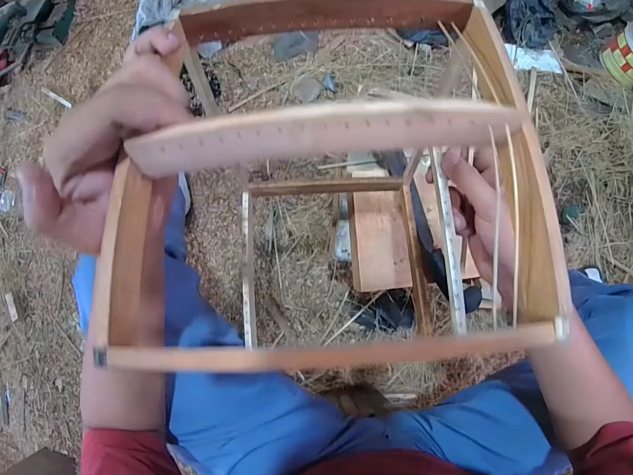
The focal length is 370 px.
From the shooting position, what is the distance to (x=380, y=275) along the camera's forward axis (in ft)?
1.934

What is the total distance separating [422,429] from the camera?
43.6cm

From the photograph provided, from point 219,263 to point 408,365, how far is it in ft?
1.598

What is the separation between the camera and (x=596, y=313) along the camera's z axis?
1.268 ft

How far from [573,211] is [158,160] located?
0.995 metres

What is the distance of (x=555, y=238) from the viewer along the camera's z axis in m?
0.142

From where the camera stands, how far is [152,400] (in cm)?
29.5

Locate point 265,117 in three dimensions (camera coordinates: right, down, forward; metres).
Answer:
(-0.023, -0.053, 0.160)

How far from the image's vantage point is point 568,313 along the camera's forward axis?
0.132 m

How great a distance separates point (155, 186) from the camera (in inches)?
7.94

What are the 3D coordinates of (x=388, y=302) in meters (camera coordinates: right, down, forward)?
(0.150, 0.136, 0.767)

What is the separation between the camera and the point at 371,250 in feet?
1.912

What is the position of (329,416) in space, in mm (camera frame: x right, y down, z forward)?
(13, 232, 446)

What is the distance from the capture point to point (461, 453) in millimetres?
391
